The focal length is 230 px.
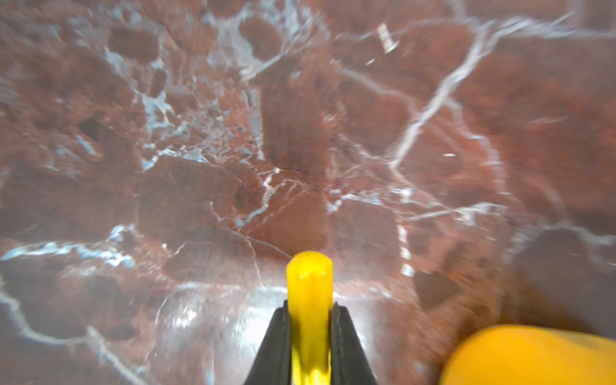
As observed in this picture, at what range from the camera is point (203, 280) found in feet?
0.384

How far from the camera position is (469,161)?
0.123 m

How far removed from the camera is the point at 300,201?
4.58 inches

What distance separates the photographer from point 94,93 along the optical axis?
10.1 cm

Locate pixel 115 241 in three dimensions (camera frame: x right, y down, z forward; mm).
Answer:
(-91, 22, 110)

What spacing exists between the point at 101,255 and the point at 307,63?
0.129 meters

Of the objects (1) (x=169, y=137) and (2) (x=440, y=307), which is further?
(2) (x=440, y=307)

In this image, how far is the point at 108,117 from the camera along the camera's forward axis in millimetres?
102

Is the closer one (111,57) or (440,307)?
(111,57)

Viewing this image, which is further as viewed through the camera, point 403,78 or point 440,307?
point 440,307

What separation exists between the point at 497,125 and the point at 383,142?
64 mm

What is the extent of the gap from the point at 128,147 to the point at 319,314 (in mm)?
107

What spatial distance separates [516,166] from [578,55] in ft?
0.205

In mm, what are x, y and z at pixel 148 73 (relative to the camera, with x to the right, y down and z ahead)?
(-71, -49, 102)

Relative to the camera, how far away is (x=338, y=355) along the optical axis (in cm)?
6.9

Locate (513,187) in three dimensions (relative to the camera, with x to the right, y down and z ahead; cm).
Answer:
(11.5, -0.3, 12.7)

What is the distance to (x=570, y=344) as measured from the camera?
11.2 centimetres

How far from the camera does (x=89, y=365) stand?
11.7cm

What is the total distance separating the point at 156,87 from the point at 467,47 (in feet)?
0.494

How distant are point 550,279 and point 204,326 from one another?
20.2 centimetres

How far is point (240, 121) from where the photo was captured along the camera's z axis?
0.108 meters
